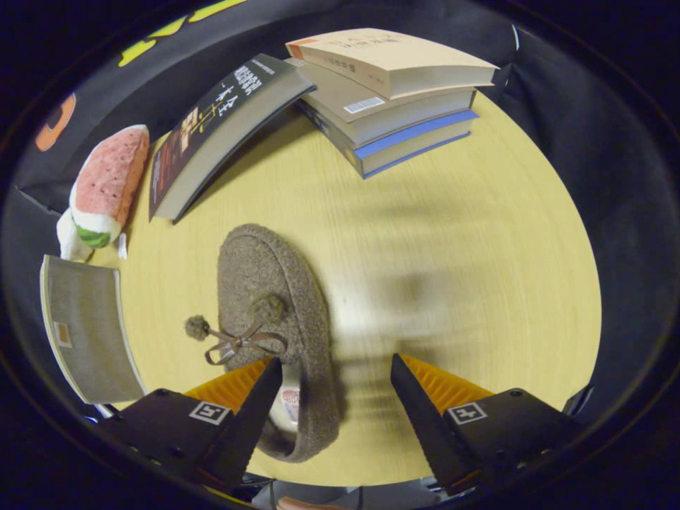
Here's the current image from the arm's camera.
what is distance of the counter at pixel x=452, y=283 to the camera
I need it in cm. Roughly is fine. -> 19 cm
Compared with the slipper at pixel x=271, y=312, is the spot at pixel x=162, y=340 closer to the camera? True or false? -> False
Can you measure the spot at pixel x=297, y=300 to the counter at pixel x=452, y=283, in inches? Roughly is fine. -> 5 in
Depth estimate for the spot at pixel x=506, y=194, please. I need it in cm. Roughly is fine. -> 20 cm
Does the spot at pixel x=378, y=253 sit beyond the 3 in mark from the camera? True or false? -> True
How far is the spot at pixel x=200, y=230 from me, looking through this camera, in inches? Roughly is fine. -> 10 in
